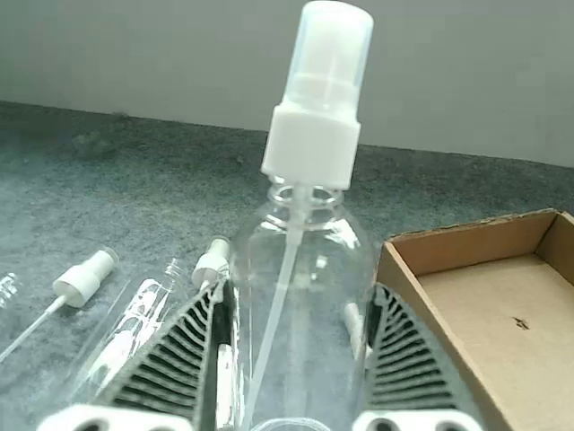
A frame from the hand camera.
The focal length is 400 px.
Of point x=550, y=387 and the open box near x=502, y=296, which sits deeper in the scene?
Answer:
The open box near x=502, y=296 is further away.
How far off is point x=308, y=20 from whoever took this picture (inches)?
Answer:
3.5in.
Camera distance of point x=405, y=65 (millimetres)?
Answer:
413mm from the camera.
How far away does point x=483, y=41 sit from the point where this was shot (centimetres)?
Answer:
The camera is 39.1cm from point x=483, y=41.
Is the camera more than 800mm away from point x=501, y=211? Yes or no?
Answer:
no
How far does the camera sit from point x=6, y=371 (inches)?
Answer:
Looks like 9.0in.
